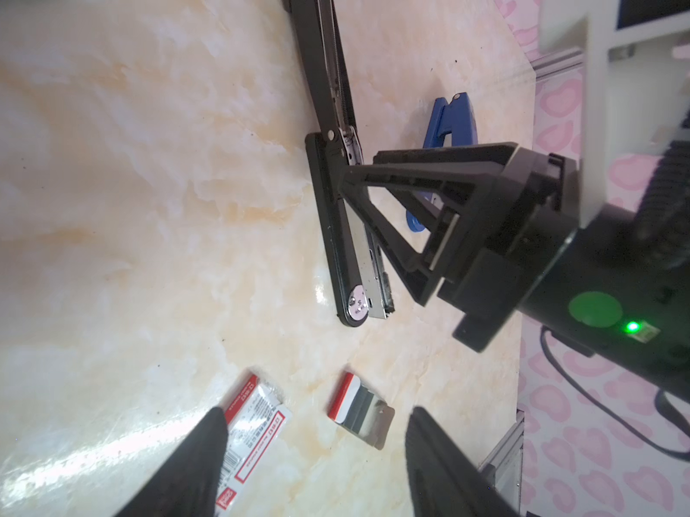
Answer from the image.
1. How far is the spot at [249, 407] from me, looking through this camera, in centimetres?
I'd estimate 17.6cm.
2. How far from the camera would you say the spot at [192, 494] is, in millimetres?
Looks like 66mm.
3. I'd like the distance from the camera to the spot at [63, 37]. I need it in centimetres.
It's 11.3cm away.
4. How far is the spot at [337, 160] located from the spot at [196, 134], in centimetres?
Approximately 9.5cm.
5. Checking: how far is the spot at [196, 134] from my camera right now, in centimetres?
Roughly 15.5cm.
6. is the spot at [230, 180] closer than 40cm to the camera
yes
